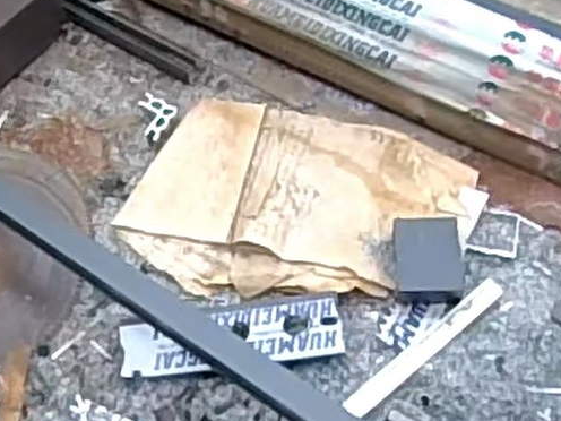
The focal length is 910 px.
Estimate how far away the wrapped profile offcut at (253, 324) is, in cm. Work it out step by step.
Edges: (121, 349), (342, 322)
Physical span ≈ 20.8 cm
Span in pixels = √((342 - 121)² + (349 - 322)²) = 223 px
Distance = focal length × physical span / span in pixels = 910 × 20.8 / 223 = 84.9 cm
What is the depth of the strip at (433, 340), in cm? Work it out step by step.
Edges: (350, 413), (499, 284)
Physical span ≈ 18.1 cm
Span in pixels = √((499 - 350)² + (413 - 284)²) = 197 px
Distance = focal length × physical span / span in pixels = 910 × 18.1 / 197 = 83.6 cm
